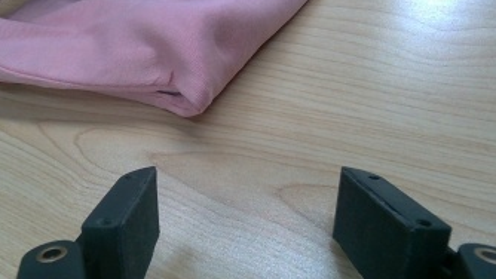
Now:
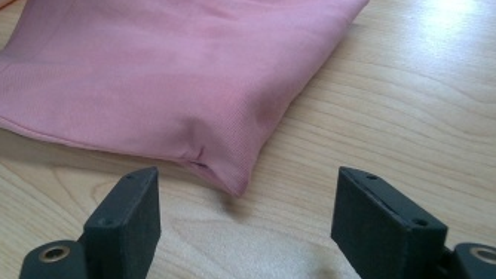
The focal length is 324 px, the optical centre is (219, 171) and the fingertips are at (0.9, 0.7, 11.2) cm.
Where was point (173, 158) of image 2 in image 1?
[145, 87]
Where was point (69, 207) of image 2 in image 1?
[53, 153]
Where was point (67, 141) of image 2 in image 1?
[45, 79]
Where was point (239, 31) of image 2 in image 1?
out of view
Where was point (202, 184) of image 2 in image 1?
[174, 122]
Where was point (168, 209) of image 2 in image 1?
[144, 147]
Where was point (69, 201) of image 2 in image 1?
[53, 148]
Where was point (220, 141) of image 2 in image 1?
[185, 61]
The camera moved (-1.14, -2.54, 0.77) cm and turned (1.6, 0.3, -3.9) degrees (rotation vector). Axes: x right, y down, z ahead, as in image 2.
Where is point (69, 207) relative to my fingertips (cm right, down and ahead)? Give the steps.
Match in image 1: (53, 153)
Lens distortion: small
With the camera's turn undone = (53, 153) rotated by (-1.6, -0.3, 3.9) degrees = (52, 151)
Parallax in y = 151 - 207 = -56 px
Pixels from centre = 151 - 171 = -20 px
Depth = (focal length × move down - pixels from centre × move ahead) / parallax = (324 × (-2.54) - (-20) × 0.77) / (-56) = (-822.96 - (-15.4)) / (-56) = -807.56 / (-56) = 14.4 cm
Right of the camera = (x - centre x) × depth / focal length = (69 - 219) × 14.4 / 324 = -6.7 cm
Down from the camera = (y - centre y) × depth / focal length = (207 - 171) × 14.4 / 324 = 1.6 cm
From the fingertips = (right, down, depth) - fingertips = (-6.7, 1.6, 14.4) - (0.9, 0.7, 11.2) = (-7.6, 0.9, 3.2) cm
Between the fingers? no
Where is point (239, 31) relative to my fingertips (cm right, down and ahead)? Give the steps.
Match in image 1: out of view, so can't triangulate
Estimated depth ≈ 17.5 cm
Right of the camera = (x - centre x) × depth / focal length = (239 - 219) × 17.5 / 324 = 1.1 cm
Down from the camera = (y - centre y) × depth / focal length = (31 - 171) × 17.5 / 324 = -7.6 cm
From the fingertips = (right, down, depth) - fingertips = (1.1, -7.6, 17.5) - (0.9, 0.7, 11.2) = (0.2, -8.3, 6.3) cm
Between the fingers? no
